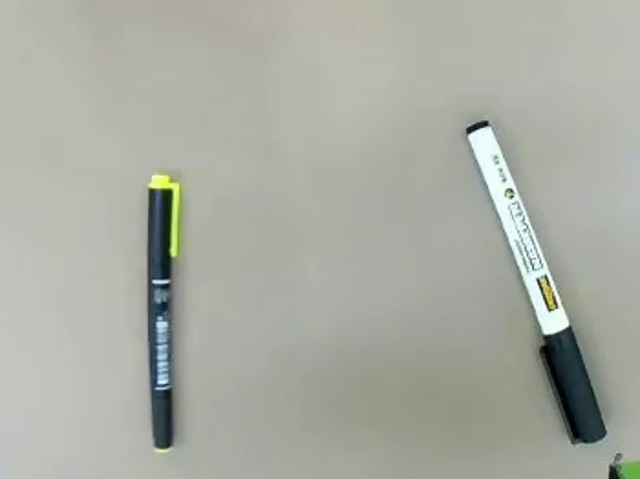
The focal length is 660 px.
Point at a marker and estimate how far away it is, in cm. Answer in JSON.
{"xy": [562, 351], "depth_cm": 26.8}
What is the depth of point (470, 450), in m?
0.294
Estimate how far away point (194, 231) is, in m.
0.295
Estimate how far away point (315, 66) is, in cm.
27.0
